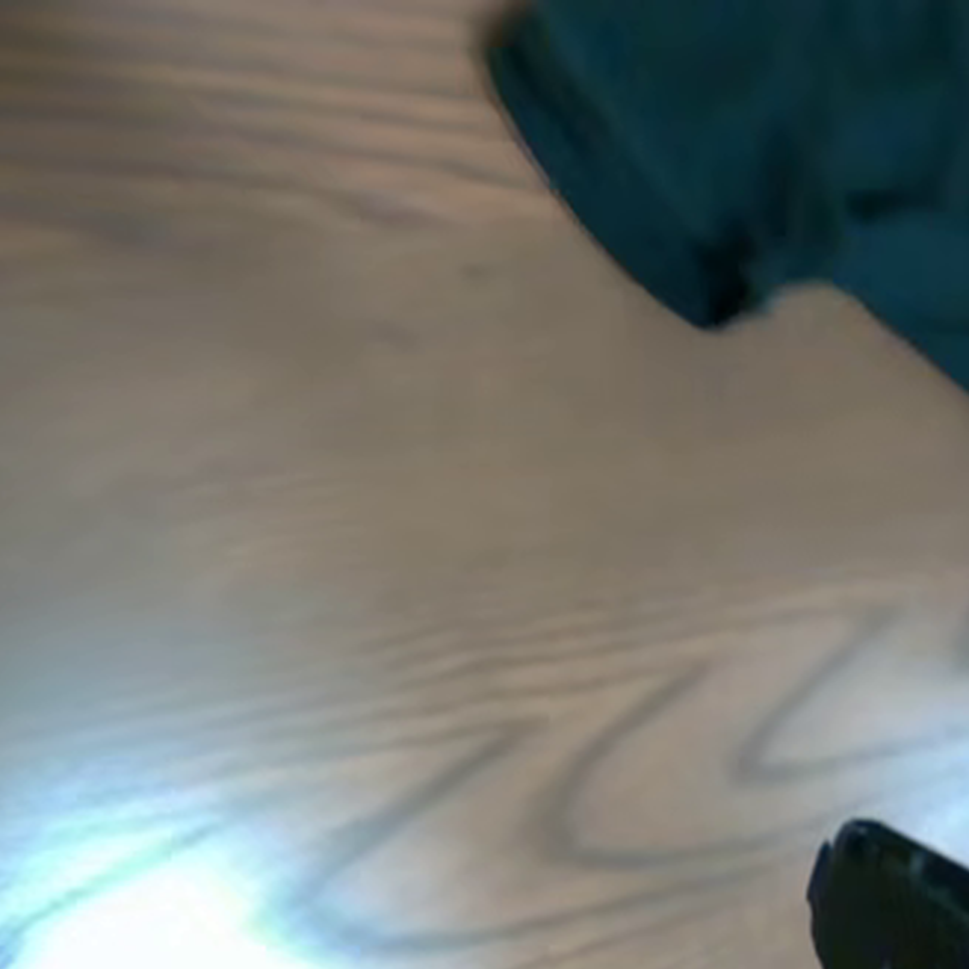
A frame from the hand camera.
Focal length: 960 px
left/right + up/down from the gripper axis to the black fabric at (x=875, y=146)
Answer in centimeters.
22.3 to the right, 4.1 up
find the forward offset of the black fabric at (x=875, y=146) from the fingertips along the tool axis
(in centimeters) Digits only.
37.9
